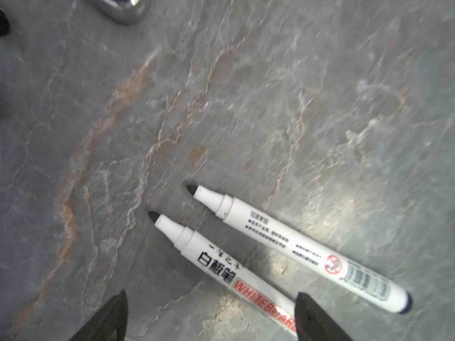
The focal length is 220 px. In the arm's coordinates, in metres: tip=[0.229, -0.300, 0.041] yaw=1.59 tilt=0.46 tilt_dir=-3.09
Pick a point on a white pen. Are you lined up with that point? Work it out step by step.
White pen: at (239, 214)
Spot straight below the gripper: (205, 280)
Offset right in the image ~ 0.017 m
Offset up in the image ~ 0.037 m
Image right, in the arm's axes = (cos(yaw), sin(yaw)) = (cos(1.59), sin(1.59)) = (-0.019, 1.000)
Image up, in the arm's axes = (-sin(yaw), cos(yaw)) = (-1.000, -0.019)
Move = offset right * image right + offset up * image up = 0.017 * (-0.019, 1.000) + 0.037 * (-1.000, -0.019) = (-0.037, 0.016) m
Goal = tip + move = (0.229, -0.300) + (-0.037, 0.016) = (0.192, -0.284) m
Length of the move = sqrt((-0.037)**2 + 0.016**2) = 0.040 m
Lined up (within 0.02 m)? 0.040 >= 0.02, so no
